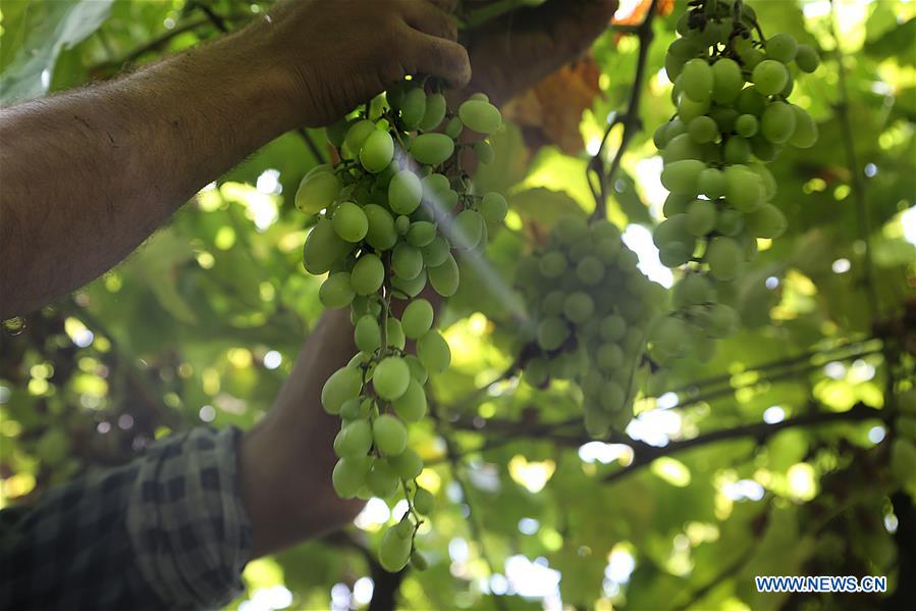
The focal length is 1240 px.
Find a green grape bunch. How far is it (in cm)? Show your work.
Pixel: (385, 266)
Edge pixels: (381, 564), (414, 79)
Apparent span = sqrt((414 - 381)**2 + (564 - 79)**2) = 486 px
Physical span ~ 28.0 cm
Depth = focal length * physical span / apparent span = 1240 * 28.0 / 486 = 71.4 cm
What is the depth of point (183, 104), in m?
0.754
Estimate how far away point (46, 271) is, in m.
0.726
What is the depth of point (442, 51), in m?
0.752
